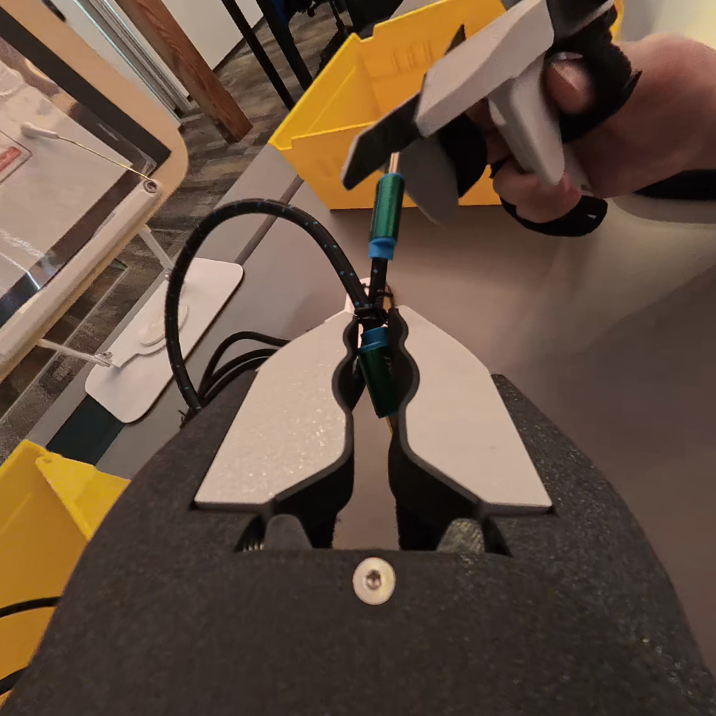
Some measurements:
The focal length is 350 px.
Compute the depth of pixel (683, 348) in camera coordinates. I need it in centimetres.
19.9 cm
dist pixel (466, 170) to pixel (534, 302) in centimetres?
12.5 cm
I'm trying to tell which is farther from the camera, pixel (466, 170) or pixel (534, 302).
Pixel (534, 302)
Where along the depth axis is pixel (20, 415), counting from the camera in centimetres?
217.8 cm
Tell me how far into the scene pixel (195, 373) sits, measured from the camera. I need it in centimetres.
40.0 cm
